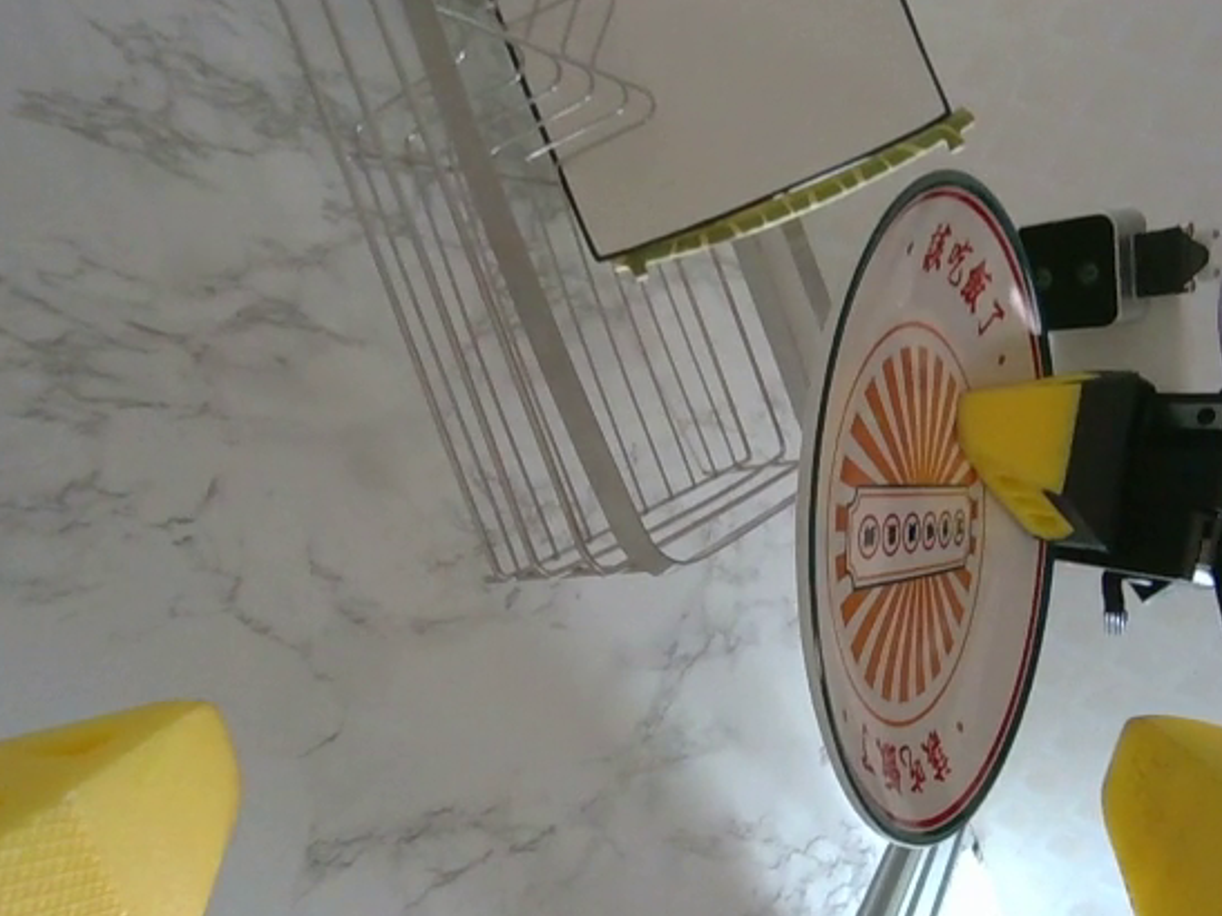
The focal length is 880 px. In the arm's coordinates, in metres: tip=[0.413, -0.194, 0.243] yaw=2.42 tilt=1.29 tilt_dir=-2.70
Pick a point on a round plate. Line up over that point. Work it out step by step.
Round plate: pixel (921, 577)
Where the gripper would land: left of the picture
Gap right in the picture ≈ 0.144 m
Gap up in the picture ≈ 0.085 m
Picture right, in the arm's axes = (cos(yaw), sin(yaw)) = (cos(2.42), sin(2.42)) = (-0.751, 0.661)
Picture up, in the arm's axes = (-sin(yaw), cos(yaw)) = (-0.661, -0.751)
Move = gap right × picture right + gap up × picture up = 0.144 × (-0.751, 0.661) + 0.085 × (-0.661, -0.751) = (-0.164, 0.031) m
Target = tip + move = (0.413, -0.194) + (-0.164, 0.031) = (0.249, -0.163) m
Length of the move = √((-0.164)² + 0.031²) = 0.167 m
Lined up before moving (within 0.02 m)? 0.167 ≥ 0.02, so no
